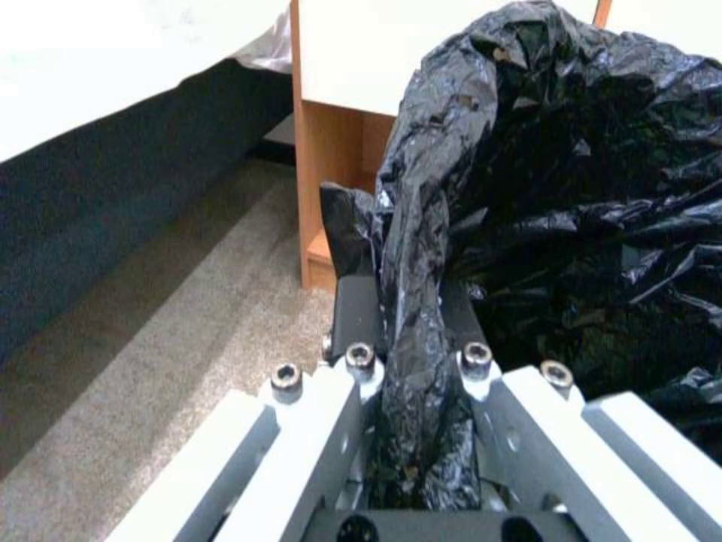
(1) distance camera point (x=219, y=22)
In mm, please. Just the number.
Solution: 399
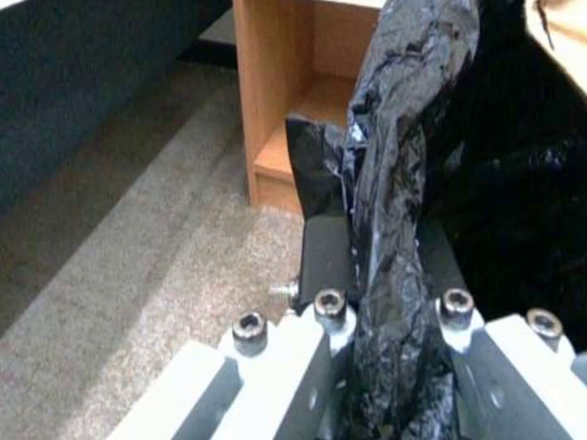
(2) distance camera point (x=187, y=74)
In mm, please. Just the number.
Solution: 1007
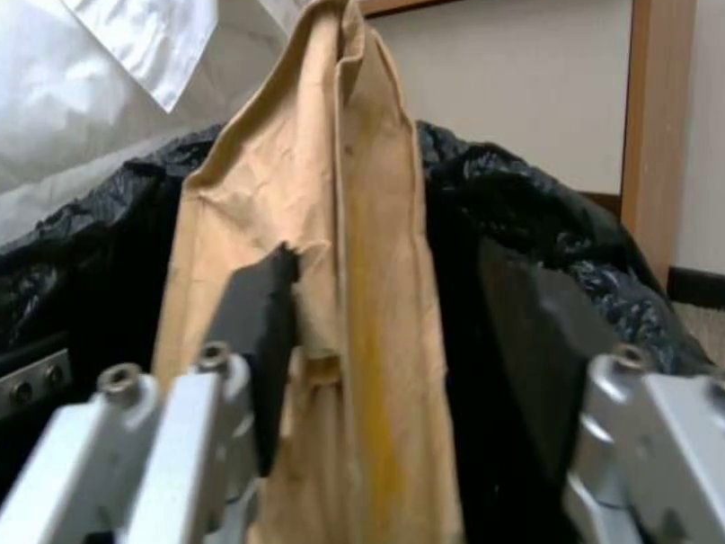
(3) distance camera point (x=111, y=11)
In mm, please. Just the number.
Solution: 401
